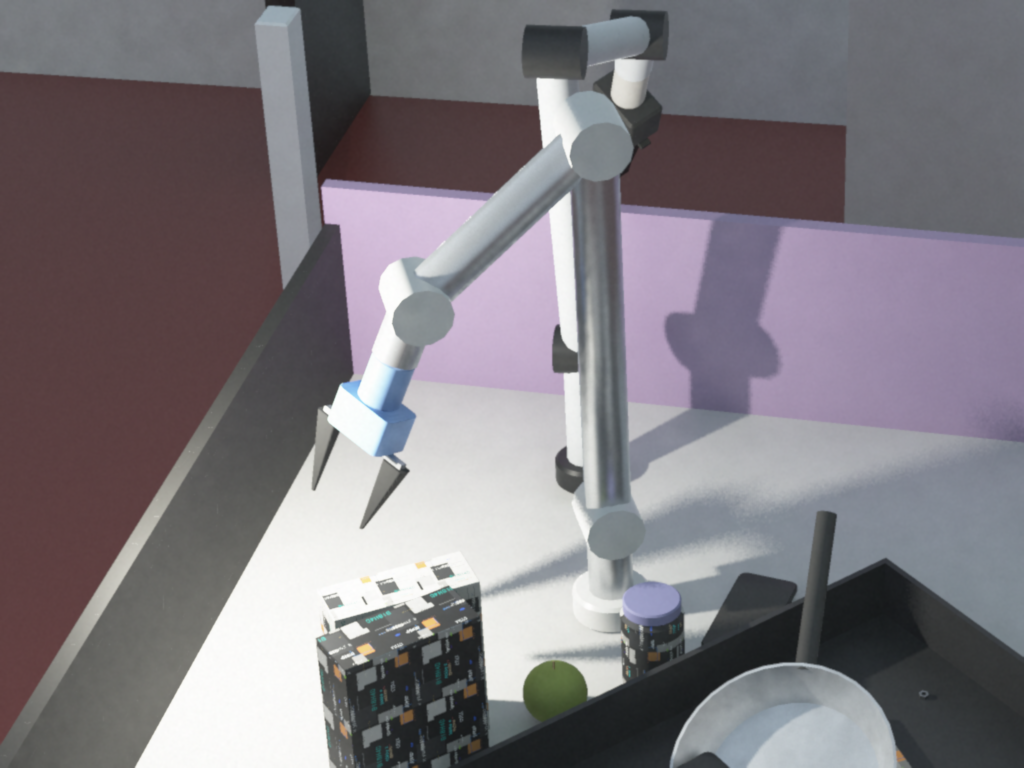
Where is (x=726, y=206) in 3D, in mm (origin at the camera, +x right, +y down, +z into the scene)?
(418, -346, 5362)

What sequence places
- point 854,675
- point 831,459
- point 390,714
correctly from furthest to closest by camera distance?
1. point 831,459
2. point 854,675
3. point 390,714

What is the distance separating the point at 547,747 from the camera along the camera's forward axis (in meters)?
2.92

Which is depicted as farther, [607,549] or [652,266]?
[652,266]

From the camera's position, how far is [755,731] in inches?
113.69

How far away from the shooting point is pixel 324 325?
3496mm

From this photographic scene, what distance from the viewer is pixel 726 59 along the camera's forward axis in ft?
18.36

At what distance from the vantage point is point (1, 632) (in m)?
4.34

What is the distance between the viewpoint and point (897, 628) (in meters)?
3.13

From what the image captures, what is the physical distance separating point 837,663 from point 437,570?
1.588 ft

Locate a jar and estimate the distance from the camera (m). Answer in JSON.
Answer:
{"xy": [650, 628], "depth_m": 2.995}

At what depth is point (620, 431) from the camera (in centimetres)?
302.8

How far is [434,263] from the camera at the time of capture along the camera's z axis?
2883mm

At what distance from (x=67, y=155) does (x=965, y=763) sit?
3.19m

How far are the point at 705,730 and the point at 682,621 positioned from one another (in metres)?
0.17

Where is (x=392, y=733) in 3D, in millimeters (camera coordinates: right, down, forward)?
(-124, 363, 2857)

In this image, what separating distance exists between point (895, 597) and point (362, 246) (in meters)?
0.85

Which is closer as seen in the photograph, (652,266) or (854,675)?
(854,675)
